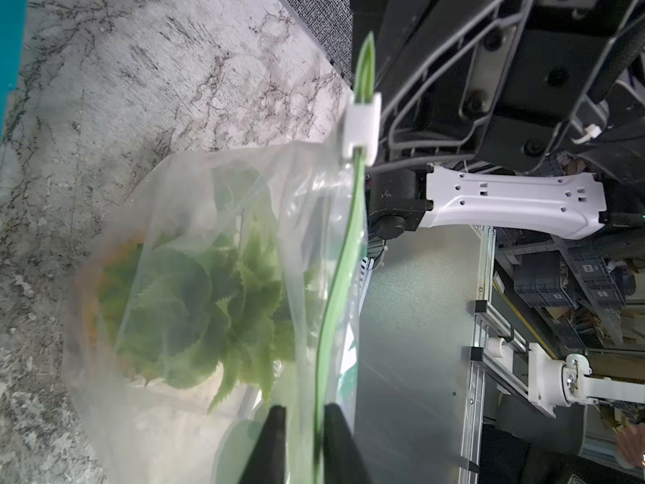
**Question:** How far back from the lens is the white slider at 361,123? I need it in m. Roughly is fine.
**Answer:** 0.08 metres

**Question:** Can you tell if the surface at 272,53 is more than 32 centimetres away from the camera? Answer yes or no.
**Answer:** yes

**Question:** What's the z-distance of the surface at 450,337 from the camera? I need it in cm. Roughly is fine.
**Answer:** 69 centimetres

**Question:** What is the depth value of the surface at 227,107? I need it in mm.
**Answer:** 390 millimetres

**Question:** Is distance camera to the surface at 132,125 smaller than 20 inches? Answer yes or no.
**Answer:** yes

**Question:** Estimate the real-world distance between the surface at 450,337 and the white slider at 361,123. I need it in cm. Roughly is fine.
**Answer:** 70 centimetres

